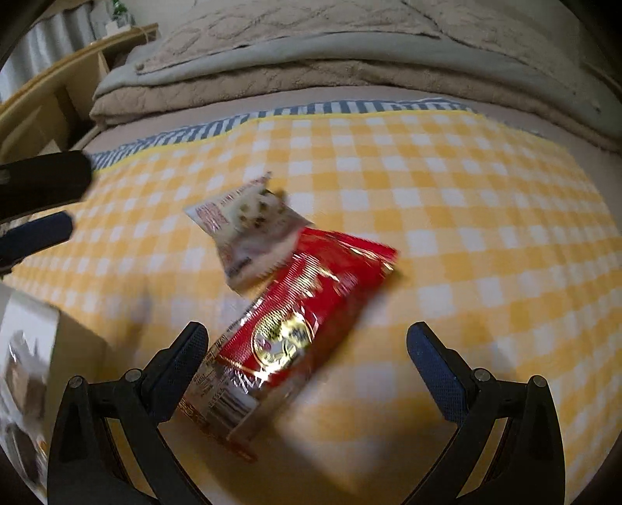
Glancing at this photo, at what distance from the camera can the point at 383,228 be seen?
0.485 ft

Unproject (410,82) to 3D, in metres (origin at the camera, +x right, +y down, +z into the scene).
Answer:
(0.204, -0.331, 0.338)

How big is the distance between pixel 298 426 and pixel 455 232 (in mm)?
150

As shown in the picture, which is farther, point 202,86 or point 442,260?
point 202,86

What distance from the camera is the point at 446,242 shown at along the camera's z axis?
0.445ft

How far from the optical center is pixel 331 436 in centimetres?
8.8

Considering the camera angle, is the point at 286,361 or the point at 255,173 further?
the point at 255,173

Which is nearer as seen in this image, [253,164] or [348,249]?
[348,249]

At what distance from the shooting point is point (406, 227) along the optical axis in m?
0.146

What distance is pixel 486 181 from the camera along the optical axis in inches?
6.24

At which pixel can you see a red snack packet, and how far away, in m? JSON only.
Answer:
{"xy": [299, 330], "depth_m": 0.103}

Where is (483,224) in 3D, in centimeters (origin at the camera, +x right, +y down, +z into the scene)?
(13.0, -2.2, 13.8)

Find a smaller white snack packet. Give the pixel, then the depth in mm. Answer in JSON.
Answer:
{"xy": [249, 233], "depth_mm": 133}

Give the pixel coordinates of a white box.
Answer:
(35, 323)

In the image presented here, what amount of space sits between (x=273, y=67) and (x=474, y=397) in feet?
1.699

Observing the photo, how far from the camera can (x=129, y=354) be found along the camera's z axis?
0.401 ft

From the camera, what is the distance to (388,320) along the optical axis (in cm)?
11.7

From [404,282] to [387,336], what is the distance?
0.109 ft

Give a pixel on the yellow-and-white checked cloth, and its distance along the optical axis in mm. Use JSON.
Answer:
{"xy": [447, 202], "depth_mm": 152}

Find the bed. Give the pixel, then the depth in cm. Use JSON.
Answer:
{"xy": [350, 82], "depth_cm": 36.0}

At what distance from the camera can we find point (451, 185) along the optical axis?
0.160 metres

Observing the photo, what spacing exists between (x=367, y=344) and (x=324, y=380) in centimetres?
2.8
